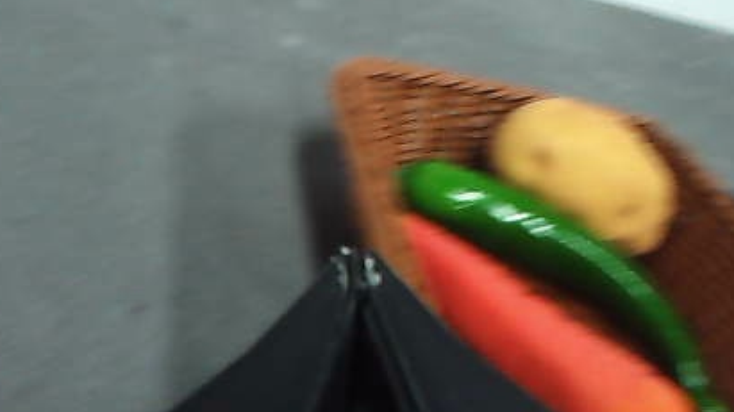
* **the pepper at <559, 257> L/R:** right
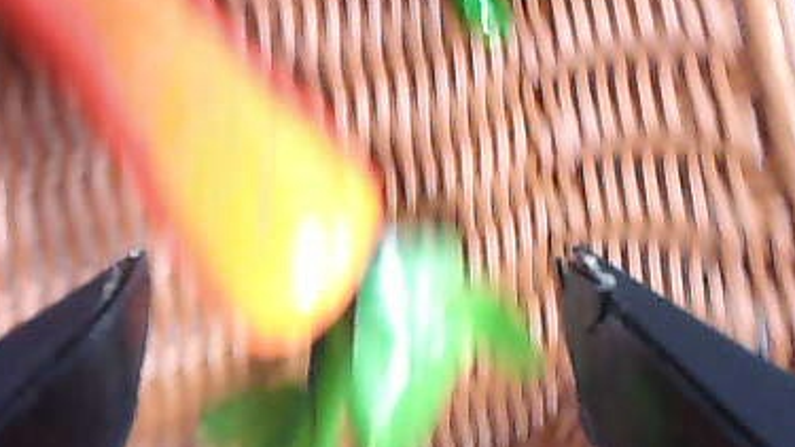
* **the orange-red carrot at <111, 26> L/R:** left
